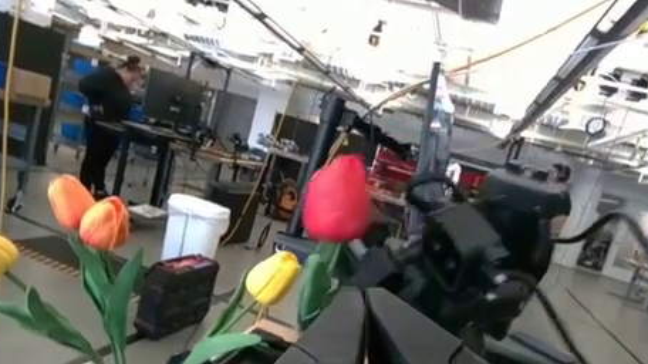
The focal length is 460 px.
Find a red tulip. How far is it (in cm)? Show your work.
Location: (337, 201)
Edge pixels: (304, 199), (370, 199)
Apparent size = 370 − 304 = 66 px
Real size ≈ 3.6 cm
Depth = focal length × real size ÷ apparent size = 460 × 3.6 ÷ 66 = 25.1 cm
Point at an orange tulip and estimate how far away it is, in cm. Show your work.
Location: (71, 199)
Edge pixels: (54, 215), (83, 186)
Apparent size = √((83 − 54)² + (215 − 186)²) = 41 px
Real size ≈ 3.3 cm
Depth = focal length × real size ÷ apparent size = 460 × 3.3 ÷ 41 = 37.0 cm
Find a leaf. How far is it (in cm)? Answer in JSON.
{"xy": [223, 343], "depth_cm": 36.7}
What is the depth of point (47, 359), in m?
2.07
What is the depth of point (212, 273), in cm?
277.4
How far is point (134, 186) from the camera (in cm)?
478.6
